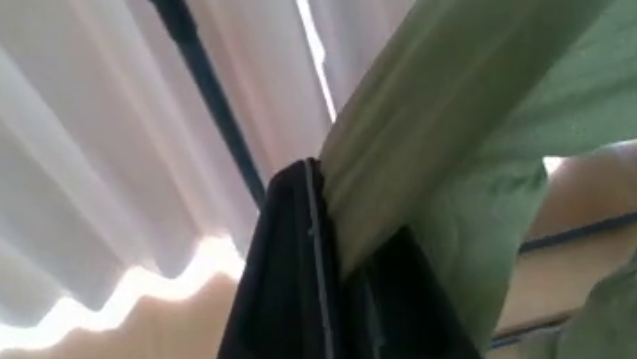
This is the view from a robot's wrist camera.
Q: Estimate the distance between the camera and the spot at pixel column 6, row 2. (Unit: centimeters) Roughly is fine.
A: 65 cm
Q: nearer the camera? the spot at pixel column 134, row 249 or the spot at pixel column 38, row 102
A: the spot at pixel column 38, row 102
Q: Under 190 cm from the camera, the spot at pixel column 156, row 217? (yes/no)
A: yes
